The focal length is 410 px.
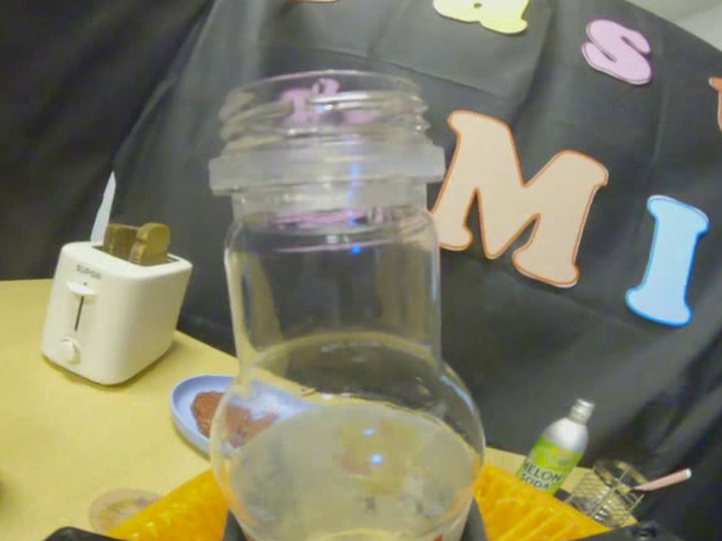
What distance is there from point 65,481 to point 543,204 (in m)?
0.900

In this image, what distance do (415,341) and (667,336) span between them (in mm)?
885

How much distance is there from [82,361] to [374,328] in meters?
0.507

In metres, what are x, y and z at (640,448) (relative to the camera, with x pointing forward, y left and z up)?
(0.658, -0.602, -0.427)

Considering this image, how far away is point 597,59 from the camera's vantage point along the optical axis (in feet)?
2.594

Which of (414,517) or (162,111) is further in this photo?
(162,111)

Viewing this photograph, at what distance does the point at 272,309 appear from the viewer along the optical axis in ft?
0.258

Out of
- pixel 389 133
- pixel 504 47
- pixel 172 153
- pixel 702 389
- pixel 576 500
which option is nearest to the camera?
pixel 389 133

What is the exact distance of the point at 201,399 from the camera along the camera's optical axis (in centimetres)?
47.5

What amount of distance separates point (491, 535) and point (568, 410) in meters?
0.787

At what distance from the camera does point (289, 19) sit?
958mm

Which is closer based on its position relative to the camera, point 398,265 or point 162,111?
point 398,265

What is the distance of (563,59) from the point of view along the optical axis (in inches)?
31.30

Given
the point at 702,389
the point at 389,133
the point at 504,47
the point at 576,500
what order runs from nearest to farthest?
the point at 389,133 < the point at 576,500 < the point at 702,389 < the point at 504,47

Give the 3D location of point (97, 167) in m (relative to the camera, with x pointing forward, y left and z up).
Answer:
(0.917, 0.701, 0.327)

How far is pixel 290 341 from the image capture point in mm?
80

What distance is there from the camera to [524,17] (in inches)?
32.86

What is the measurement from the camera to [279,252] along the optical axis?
0.075 m

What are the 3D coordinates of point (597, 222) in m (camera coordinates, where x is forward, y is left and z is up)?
(0.750, -0.485, 0.119)

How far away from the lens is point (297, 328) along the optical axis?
0.079m

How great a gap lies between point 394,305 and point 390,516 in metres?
0.052

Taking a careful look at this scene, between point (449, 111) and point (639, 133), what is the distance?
1.490 feet

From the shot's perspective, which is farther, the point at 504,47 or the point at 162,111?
the point at 162,111
